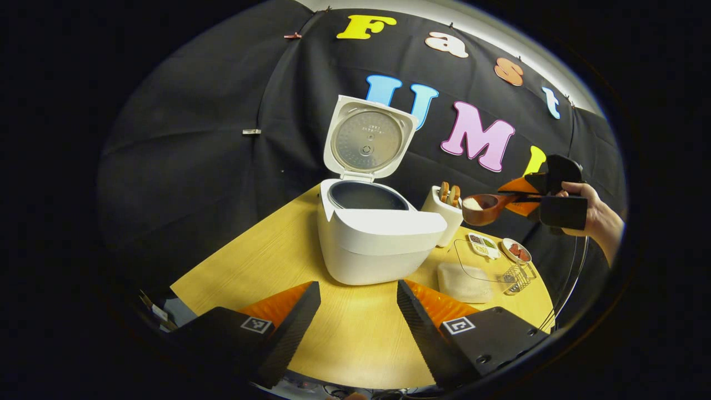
Query: From the camera, how far is the surface at x=420, y=190, in cm?
Result: around 78.7 cm
Query: Is it the surface at x=325, y=71 or the surface at x=343, y=159 that's farther from the camera?
Result: the surface at x=325, y=71
Query: Which one is closer up, the surface at x=298, y=148 or the surface at x=452, y=280?
Result: the surface at x=452, y=280
Query: How far is the surface at x=439, y=290 from where the picture was taken, in cm?
Result: around 36.2 cm
Query: How far away does the surface at x=249, y=270 sit from the point where this was shot, in cm?
Result: around 30.2 cm
